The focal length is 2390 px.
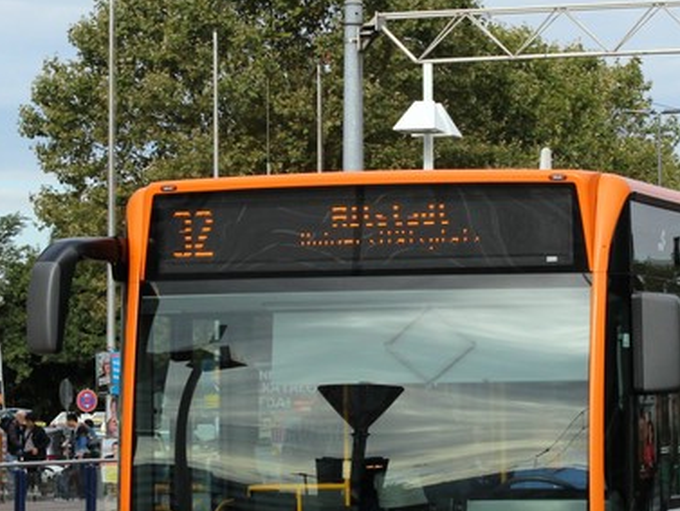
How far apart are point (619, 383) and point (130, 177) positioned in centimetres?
5484

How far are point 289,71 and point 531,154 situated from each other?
740cm

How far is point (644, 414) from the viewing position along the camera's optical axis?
10.7 m

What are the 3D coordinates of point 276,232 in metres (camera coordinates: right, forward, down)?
(-0.29, 10.93, -0.11)

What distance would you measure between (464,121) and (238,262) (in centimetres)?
5261

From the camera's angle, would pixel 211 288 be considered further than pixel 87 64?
No

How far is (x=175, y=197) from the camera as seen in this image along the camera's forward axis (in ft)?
36.7

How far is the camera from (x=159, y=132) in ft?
210

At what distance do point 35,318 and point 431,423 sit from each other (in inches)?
69.4

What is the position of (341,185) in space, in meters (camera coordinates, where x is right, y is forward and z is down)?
(0.01, 10.99, -0.32)

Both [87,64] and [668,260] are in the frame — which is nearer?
[668,260]

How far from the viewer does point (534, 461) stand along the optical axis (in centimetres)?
1029

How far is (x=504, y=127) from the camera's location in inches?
2538

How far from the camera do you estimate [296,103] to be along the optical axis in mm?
61909

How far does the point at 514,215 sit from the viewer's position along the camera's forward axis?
10717 mm

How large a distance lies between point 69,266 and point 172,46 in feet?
173

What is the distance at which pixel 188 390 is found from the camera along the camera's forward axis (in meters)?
10.7

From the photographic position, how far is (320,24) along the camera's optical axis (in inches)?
2512

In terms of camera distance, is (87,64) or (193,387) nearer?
(193,387)

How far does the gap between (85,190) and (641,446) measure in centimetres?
5590

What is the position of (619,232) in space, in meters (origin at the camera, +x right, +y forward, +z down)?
(1.26, 10.75, -0.11)
